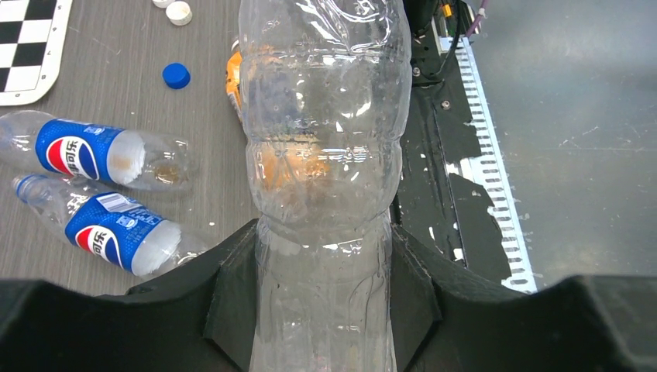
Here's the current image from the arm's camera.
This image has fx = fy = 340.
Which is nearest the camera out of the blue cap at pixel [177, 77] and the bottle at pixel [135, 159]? Going with the bottle.
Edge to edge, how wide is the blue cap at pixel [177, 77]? Close to 2.9cm.
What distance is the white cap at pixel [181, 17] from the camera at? The depth is 43.5cm.
